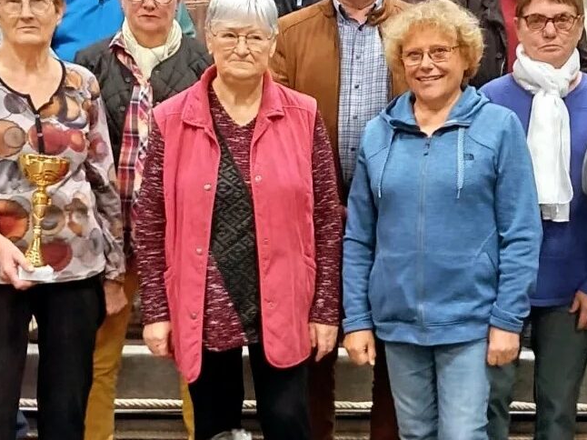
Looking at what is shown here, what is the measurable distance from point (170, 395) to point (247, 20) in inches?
71.4

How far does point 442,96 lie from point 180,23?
848 millimetres

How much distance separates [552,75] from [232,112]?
0.80 m

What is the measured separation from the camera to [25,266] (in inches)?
74.7

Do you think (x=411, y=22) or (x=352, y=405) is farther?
(x=352, y=405)

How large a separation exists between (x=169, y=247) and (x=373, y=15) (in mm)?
849

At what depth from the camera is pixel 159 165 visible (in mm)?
1949

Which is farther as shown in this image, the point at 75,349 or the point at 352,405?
the point at 352,405

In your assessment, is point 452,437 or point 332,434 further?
point 332,434

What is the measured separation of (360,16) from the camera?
7.43 feet

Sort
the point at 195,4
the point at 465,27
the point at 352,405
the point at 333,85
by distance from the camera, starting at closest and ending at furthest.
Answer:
1. the point at 465,27
2. the point at 333,85
3. the point at 352,405
4. the point at 195,4

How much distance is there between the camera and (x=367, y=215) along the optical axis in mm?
2025

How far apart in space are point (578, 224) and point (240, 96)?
0.91 meters

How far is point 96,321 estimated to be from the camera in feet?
6.94

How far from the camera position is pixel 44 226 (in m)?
1.96

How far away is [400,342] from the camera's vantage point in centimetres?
199

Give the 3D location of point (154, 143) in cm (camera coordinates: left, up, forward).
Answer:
(32, 18, 195)

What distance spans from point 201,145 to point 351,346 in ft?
1.99

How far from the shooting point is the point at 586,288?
2134 millimetres

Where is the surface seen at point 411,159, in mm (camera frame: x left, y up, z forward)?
(-273, 140, 1938)

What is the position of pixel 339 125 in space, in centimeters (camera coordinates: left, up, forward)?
(-12, 25, 226)

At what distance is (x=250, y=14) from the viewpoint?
72.8 inches

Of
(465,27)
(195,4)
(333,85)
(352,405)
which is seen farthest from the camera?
(195,4)
